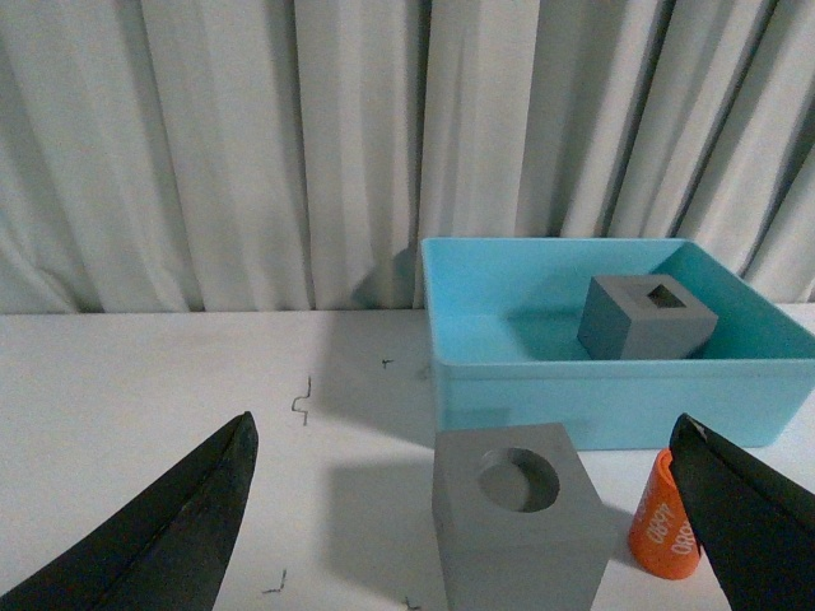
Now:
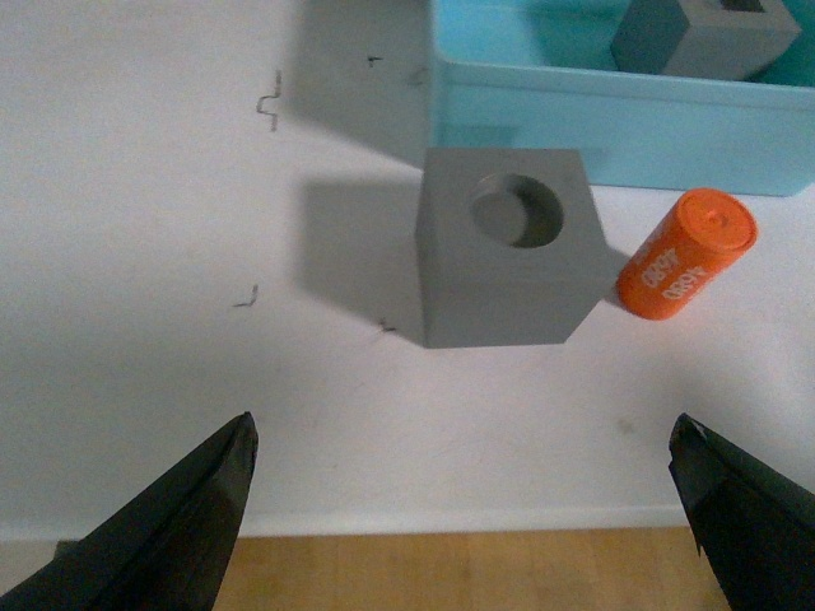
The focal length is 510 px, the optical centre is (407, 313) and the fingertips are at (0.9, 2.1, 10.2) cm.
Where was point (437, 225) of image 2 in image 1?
[450, 498]
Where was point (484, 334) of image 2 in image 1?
[506, 605]
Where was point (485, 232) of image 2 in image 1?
[493, 501]
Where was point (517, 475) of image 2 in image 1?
out of view
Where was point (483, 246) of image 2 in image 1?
[493, 514]
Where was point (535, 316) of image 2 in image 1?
[552, 580]
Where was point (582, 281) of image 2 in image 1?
[587, 541]
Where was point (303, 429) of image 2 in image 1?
out of view
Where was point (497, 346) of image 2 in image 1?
out of view
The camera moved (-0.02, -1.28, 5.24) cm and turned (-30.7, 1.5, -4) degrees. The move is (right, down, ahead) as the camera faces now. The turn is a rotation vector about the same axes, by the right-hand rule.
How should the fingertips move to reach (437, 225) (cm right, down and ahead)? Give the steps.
In image 1: (450, 498)
Lens distortion: small
With the camera's turn undone = (450, 498) rotated by (30.7, -1.5, 4) degrees = (432, 218)
Disparity in y = 218 - 225 = -7 px, too small to triangulate
Depth by eye ≈ 26.1 cm
Right of the camera = (x - centre x) · depth / focal length = (437 - 407) · 26.1 / 510 = 1.5 cm
Down from the camera = (y - centre y) · depth / focal length = (225 - 313) · 26.1 / 510 = -4.5 cm
From the fingertips = (right, down, depth) - fingertips = (1.5, -4.5, 26.1) - (0.9, 2.1, 10.2) = (0.6, -6.6, 15.9) cm
Would the fingertips close on that exact spot? no
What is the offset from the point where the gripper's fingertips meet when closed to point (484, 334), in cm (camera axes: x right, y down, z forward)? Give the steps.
In image 1: (506, 605)
Lens distortion: small, but the point shifts too little to triangulate reliably
Depth by eye ≈ 29.7 cm
Right of the camera = (x - centre x) · depth / focal length = (484 - 407) · 29.7 / 510 = 4.5 cm
Down from the camera = (y - centre y) · depth / focal length = (334 - 313) · 29.7 / 510 = 1.2 cm
From the fingertips = (right, down, depth) - fingertips = (4.5, 1.2, 29.7) - (0.9, 2.1, 10.2) = (3.6, -0.9, 19.5) cm
Would the fingertips close on that exact spot? no
